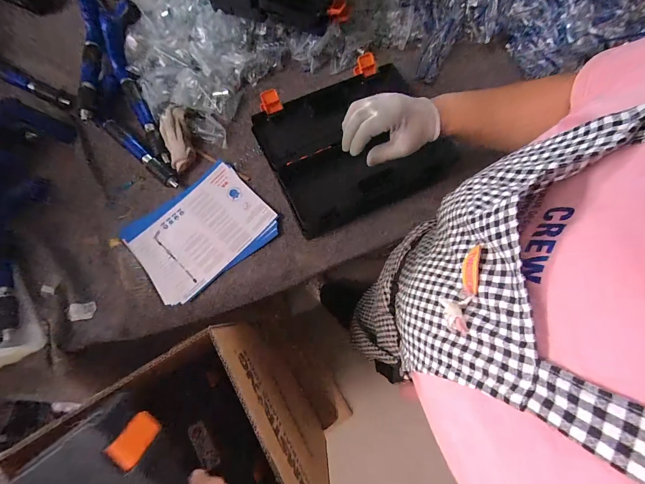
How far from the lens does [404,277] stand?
36.0 cm

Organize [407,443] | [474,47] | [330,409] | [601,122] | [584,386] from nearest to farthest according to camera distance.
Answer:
[584,386]
[601,122]
[474,47]
[330,409]
[407,443]

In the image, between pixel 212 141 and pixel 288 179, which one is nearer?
pixel 288 179

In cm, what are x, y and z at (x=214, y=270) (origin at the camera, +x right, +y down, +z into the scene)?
(-22.6, 5.9, 60.5)

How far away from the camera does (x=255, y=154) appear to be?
674 mm

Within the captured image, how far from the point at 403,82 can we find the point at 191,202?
580mm

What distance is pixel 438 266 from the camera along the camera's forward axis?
0.290 metres

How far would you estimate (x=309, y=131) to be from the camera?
23.80 inches

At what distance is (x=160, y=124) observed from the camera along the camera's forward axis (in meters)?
0.644

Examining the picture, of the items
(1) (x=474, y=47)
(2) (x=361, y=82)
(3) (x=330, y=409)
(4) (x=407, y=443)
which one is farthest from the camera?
(4) (x=407, y=443)

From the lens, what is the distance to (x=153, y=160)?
0.639m

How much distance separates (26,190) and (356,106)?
74.2 cm

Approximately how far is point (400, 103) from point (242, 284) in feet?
1.443

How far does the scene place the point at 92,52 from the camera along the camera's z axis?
0.683m

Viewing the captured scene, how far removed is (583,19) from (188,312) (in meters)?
1.027

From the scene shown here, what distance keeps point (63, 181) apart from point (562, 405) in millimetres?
903

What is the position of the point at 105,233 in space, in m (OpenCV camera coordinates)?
(-0.468, -0.018, 0.626)

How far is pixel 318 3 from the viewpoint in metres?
0.616

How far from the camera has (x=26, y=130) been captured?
66.4cm

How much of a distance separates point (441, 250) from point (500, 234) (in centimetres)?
10.0

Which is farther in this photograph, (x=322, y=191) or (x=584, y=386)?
(x=322, y=191)

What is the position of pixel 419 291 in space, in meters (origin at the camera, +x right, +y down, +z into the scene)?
(0.096, 0.050, 0.288)

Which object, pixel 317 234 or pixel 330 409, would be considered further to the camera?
pixel 330 409
